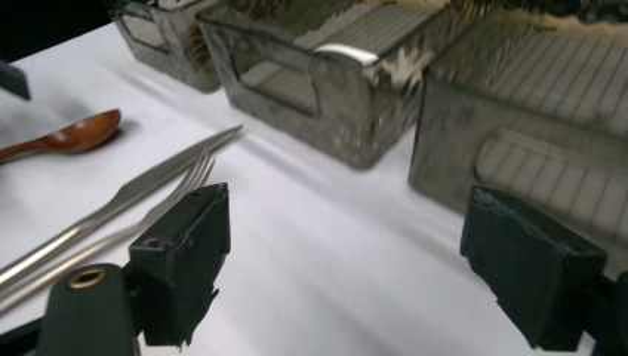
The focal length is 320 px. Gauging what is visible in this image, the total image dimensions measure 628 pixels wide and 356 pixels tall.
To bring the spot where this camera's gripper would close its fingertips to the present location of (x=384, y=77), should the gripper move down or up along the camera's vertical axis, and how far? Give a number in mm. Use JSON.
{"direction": "up", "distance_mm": 60}

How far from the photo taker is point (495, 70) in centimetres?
25.5

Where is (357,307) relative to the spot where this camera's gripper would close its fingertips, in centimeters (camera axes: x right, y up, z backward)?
(1.2, -5.5, -4.1)

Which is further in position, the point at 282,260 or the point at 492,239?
the point at 282,260

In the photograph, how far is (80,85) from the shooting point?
351mm

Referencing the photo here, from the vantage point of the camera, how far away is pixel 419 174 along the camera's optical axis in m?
0.182

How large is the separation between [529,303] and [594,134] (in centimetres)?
7.5

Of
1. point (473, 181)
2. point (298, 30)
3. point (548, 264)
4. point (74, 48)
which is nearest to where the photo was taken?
point (548, 264)

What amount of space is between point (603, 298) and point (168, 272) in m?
0.083

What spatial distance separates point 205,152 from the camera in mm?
238

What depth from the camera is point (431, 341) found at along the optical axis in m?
0.140

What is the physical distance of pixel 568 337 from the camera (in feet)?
0.218

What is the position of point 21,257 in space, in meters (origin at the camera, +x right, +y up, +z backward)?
(-0.180, -0.049, -0.197)

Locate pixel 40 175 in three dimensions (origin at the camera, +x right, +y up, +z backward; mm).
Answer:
(-219, 2, -256)

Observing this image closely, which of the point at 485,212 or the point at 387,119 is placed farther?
the point at 387,119

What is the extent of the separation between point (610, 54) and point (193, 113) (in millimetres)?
355

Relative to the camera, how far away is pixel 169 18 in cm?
25.2

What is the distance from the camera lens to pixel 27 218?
0.225 m

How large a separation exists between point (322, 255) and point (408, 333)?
0.184 feet

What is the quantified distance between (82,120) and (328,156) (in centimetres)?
22.3

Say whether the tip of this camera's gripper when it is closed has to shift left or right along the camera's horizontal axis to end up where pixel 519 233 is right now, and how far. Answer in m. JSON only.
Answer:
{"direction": "right", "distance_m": 0.038}

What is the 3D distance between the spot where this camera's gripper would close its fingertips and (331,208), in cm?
8.4

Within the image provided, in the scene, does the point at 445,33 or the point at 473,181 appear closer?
the point at 473,181

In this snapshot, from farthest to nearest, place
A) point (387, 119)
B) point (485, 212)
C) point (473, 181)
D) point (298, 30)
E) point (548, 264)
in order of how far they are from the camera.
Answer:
point (298, 30) → point (387, 119) → point (473, 181) → point (485, 212) → point (548, 264)

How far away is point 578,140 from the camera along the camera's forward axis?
4.49 inches

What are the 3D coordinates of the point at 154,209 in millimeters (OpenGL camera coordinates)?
(-105, -21, -212)

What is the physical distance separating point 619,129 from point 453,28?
0.125m
